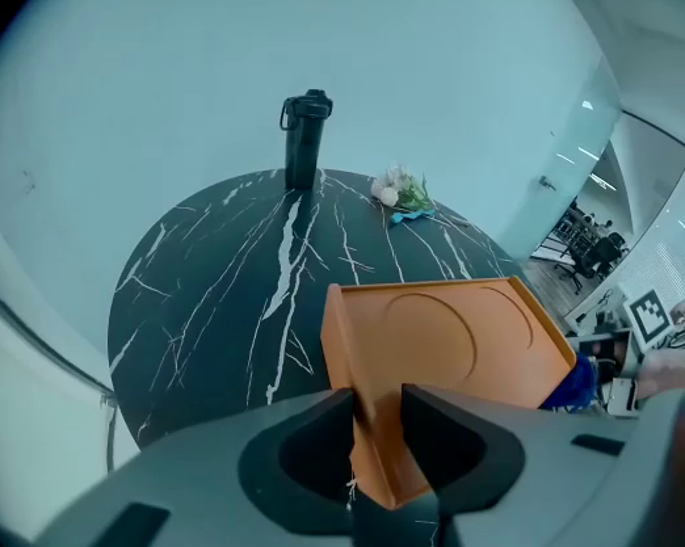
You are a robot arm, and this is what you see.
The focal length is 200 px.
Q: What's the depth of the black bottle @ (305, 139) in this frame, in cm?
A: 38.7
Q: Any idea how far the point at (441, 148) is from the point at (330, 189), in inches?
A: 39.4
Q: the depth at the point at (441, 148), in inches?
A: 40.4
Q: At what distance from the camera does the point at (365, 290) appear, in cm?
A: 14.1
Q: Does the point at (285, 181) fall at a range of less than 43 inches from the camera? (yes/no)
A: yes
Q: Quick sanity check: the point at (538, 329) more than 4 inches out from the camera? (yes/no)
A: yes
